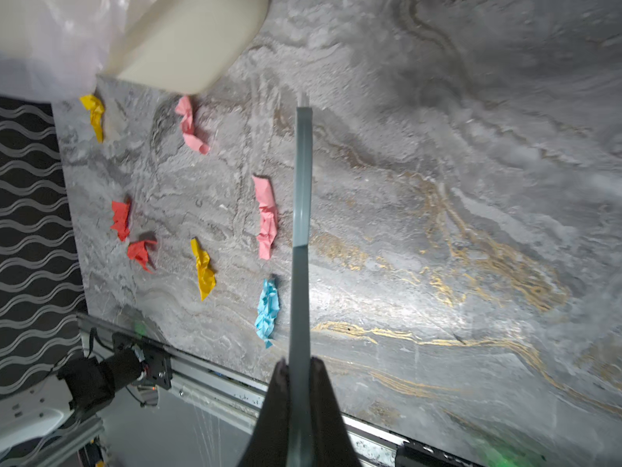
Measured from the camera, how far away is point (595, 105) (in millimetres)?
188

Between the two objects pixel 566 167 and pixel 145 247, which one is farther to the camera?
pixel 145 247

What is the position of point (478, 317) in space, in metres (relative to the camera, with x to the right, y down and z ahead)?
(0.149, 0.070, 0.243)

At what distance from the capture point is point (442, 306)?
0.255 metres

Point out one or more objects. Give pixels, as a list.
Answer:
- brush (301, 181)

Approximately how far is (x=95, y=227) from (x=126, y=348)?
0.842 ft

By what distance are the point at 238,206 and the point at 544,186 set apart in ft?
1.029

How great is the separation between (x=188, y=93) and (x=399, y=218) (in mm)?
305

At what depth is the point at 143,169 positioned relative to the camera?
0.440 m

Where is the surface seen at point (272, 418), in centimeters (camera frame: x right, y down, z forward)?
(-1.0, 4.5, 6.8)

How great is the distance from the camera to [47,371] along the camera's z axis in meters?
0.621

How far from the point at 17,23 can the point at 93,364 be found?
0.497 metres

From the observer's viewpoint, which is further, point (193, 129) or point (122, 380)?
point (122, 380)

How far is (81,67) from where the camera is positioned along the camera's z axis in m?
0.188

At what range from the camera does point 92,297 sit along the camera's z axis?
2.021 feet

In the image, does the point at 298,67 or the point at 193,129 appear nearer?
the point at 298,67

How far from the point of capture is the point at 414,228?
25.4cm

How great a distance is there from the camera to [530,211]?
21.3 cm
